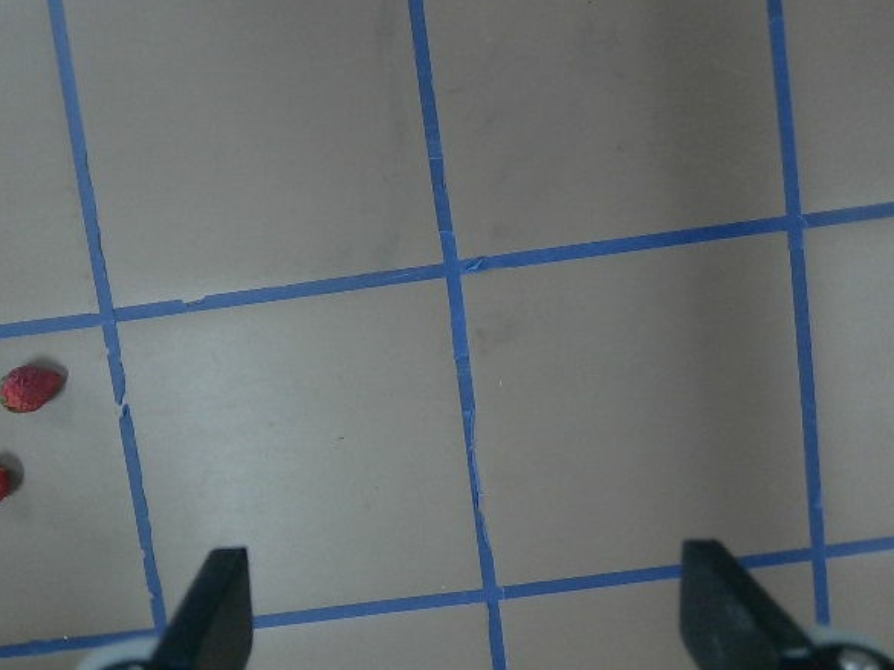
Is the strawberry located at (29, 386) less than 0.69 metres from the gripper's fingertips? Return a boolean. true
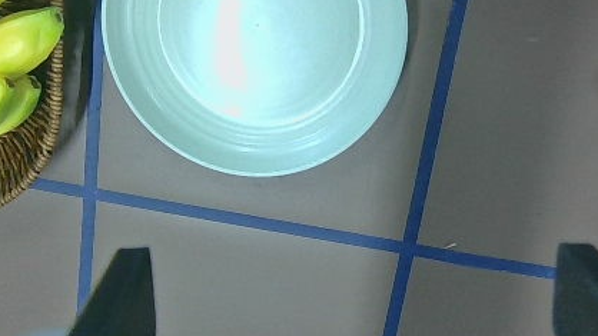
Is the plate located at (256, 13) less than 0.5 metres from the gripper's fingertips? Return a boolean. true
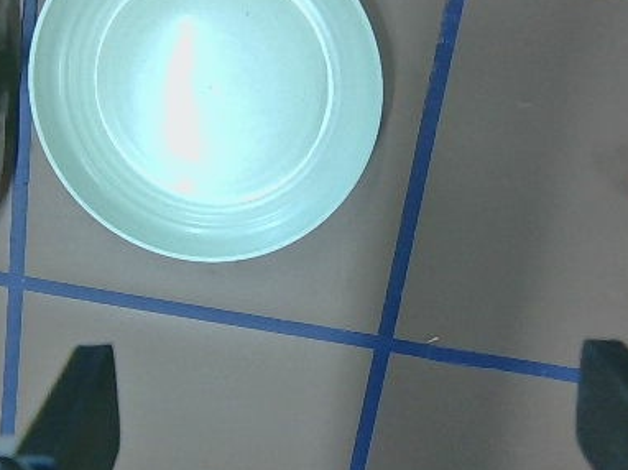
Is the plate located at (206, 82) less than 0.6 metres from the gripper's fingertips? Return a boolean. true
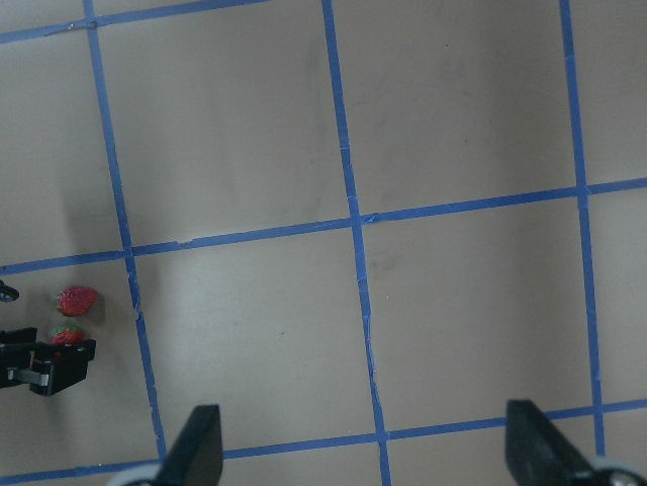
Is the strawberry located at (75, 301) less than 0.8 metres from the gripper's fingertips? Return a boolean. true
